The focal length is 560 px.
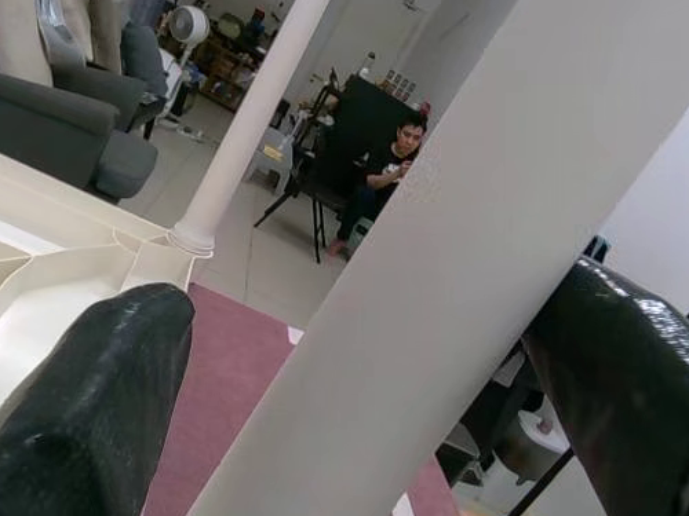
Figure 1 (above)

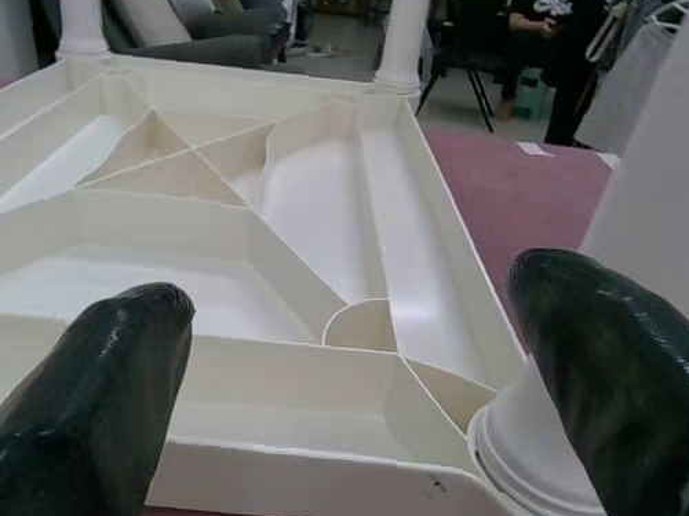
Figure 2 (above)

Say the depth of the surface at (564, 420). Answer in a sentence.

From where the picture was taken, the surface at (564, 420) is about 87 millimeters away.

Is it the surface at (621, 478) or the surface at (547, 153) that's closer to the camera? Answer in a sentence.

For the surface at (621, 478) versus the surface at (547, 153), closer to the camera is the surface at (621, 478).

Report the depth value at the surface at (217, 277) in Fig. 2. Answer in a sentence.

From the lens, the surface at (217, 277) in Fig. 2 is about 274 millimeters away.

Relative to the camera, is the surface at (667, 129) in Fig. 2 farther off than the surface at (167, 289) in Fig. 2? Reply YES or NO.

YES

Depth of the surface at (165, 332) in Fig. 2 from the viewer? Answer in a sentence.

The distance from the camera to the surface at (165, 332) in Fig. 2 is 84 millimeters.

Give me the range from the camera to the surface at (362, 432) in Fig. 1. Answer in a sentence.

The camera depth at the surface at (362, 432) in Fig. 1 is 87 millimeters.

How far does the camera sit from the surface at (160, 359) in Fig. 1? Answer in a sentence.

The depth of the surface at (160, 359) in Fig. 1 is 81 millimeters.

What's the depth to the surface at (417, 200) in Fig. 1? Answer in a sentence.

The depth of the surface at (417, 200) in Fig. 1 is 84 millimeters.

